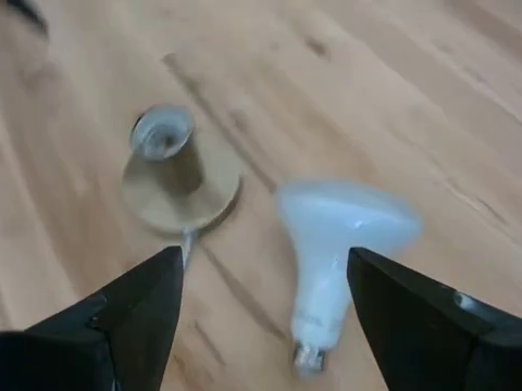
Should the TCP slide left or right to align with the lightbulb seen at (339, 215)?
right
In gripper-forward terms, how far away is the lightbulb seen at (339, 215) from the tips?
0.085 meters
